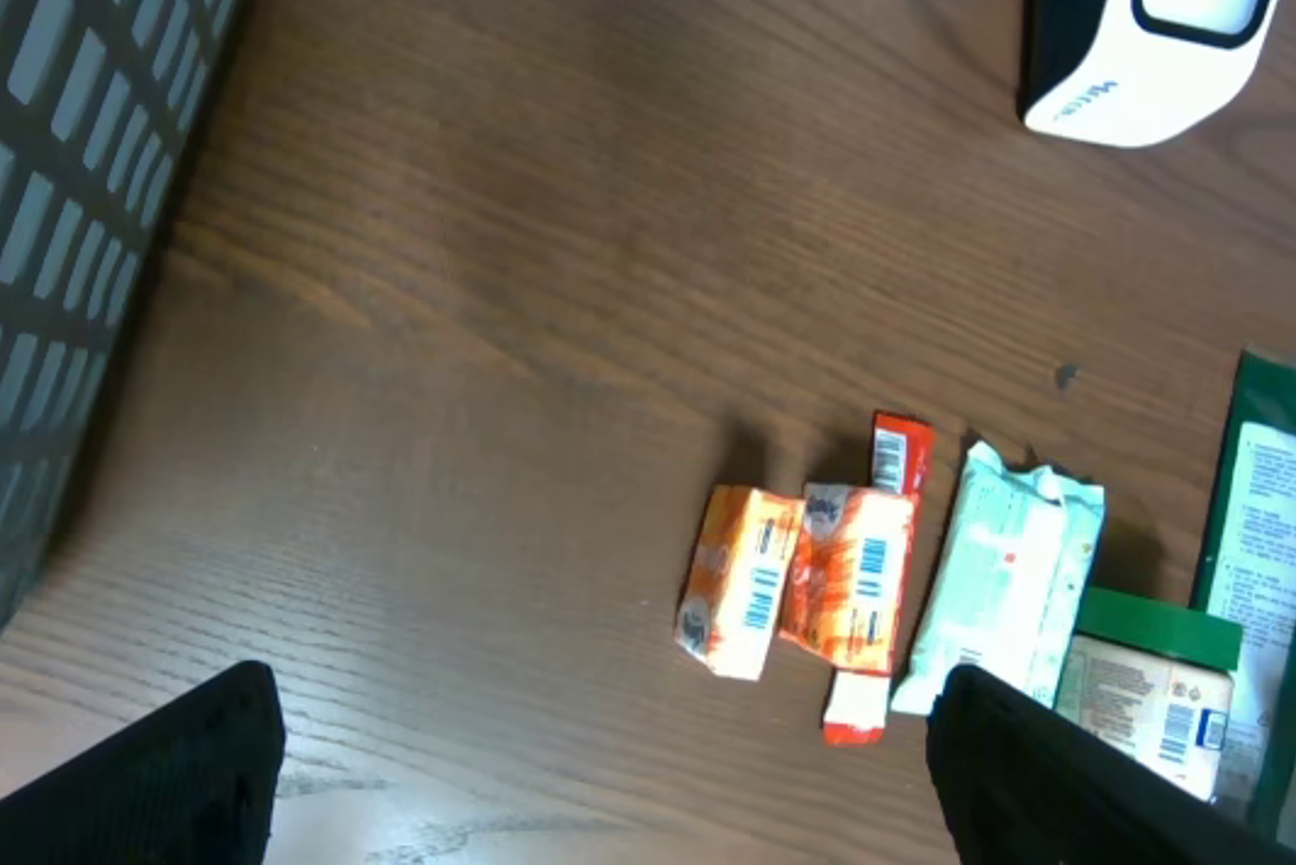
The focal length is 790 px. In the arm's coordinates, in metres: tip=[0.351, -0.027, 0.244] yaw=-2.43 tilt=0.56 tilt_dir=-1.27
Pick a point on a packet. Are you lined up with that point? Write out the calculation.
Packet: at (727, 612)
Where the gripper would land: (453, 535)
Gap right in the image: about 0.103 m
Gap up in the image: about -0.027 m
Image right, in the arm's axes = (cos(yaw), sin(yaw)) = (cos(-2.43), sin(-2.43)) = (-0.757, -0.653)
Image up, in the arm's axes = (-sin(yaw), cos(yaw)) = (0.653, -0.757)
Move = gap right * image right + gap up * image up = 0.103 * (-0.757, -0.653) + (-0.027) * (0.653, -0.757) = (-0.096, -0.047) m
New position = tip + move = (0.351, -0.027) + (-0.096, -0.047) = (0.255, -0.074) m
Distance to move = sqrt((-0.096)^2 + (-0.047)^2) = 0.107 m
Lined up (within 0.02 m)? 0.107 >= 0.02, so no
